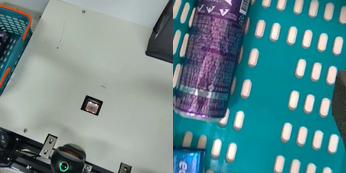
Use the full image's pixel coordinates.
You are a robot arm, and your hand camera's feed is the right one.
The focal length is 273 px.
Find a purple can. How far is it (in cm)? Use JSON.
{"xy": [212, 43], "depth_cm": 26.9}
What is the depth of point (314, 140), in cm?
30.6
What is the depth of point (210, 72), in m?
0.267
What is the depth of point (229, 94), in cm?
29.1
